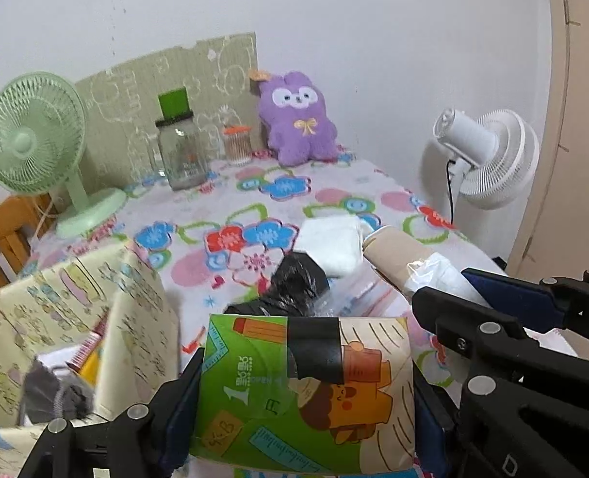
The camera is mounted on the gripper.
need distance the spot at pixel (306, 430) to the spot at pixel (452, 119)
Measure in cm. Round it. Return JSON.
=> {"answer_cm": 71}
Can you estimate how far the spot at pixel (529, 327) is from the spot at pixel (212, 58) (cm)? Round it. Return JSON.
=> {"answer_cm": 67}
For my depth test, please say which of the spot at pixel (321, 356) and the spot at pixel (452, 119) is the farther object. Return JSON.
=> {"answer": "spot at pixel (452, 119)"}
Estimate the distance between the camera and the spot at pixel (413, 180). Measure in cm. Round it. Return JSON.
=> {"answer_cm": 84}
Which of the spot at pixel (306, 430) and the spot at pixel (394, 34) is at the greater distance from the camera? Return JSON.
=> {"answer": "spot at pixel (394, 34)"}
